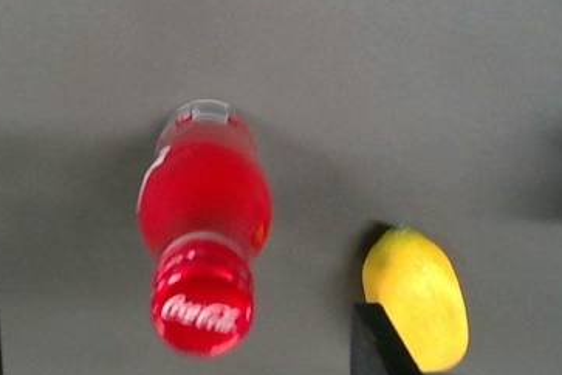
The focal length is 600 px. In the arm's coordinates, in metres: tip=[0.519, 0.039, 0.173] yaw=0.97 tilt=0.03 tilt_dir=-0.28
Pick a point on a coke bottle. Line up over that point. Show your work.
Coke bottle: pixel (205, 200)
Going straight down, the gripper lands at: (169, 312)
Offset right in the picture ≈ 0.009 m
Offset up in the picture ≈ 0.016 m
Picture right, in the arm's axes = (cos(yaw), sin(yaw)) = (cos(0.97), sin(0.97)) = (0.565, 0.825)
Picture up, in the arm's axes = (-sin(yaw), cos(yaw)) = (-0.825, 0.565)
Move = offset right × picture right + offset up × picture up = 0.009 × (0.565, 0.825) + 0.016 × (-0.825, 0.565) = (-0.008, 0.016) m
Goal = tip + move = (0.519, 0.039) + (-0.008, 0.016) = (0.511, 0.055) m
Length of the move = √((-0.008)² + 0.016²) = 0.018 m
Lined up already (within 0.02 m)? 0.018 < 0.02, so yes
